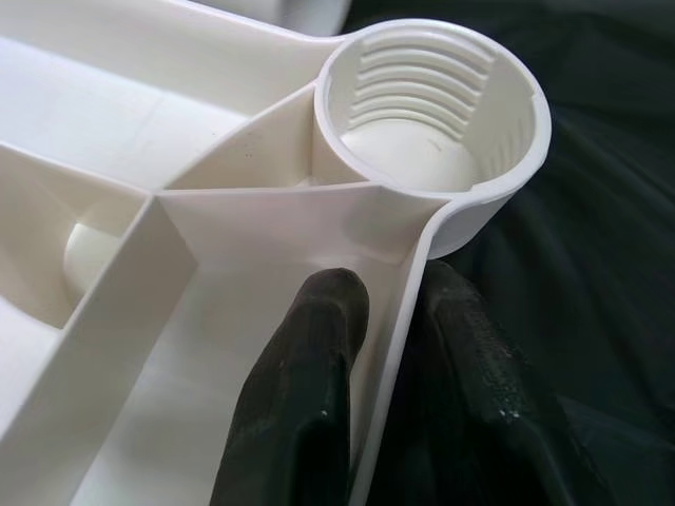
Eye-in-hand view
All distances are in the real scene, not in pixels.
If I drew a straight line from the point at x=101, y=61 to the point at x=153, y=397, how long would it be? 0.13 m
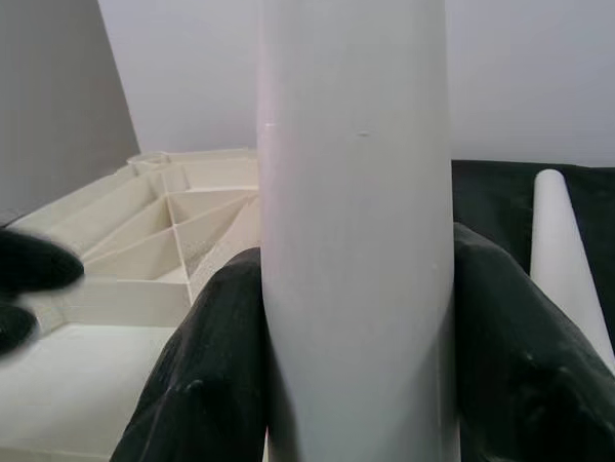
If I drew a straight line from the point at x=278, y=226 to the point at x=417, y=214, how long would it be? 0.02 m
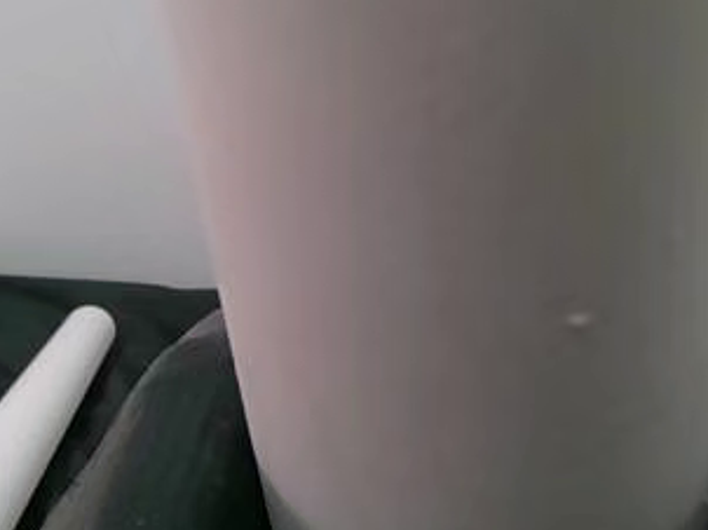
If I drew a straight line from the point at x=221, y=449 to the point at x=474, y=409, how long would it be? 0.02 m
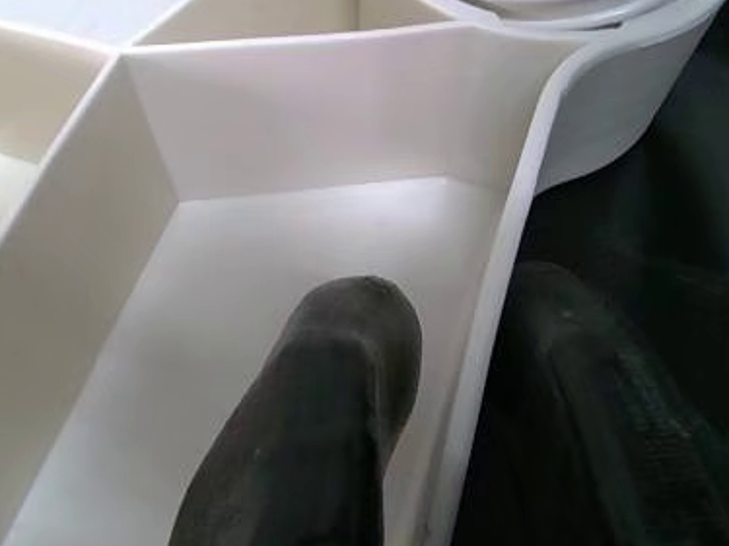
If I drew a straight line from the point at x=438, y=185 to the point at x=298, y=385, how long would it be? 0.08 m
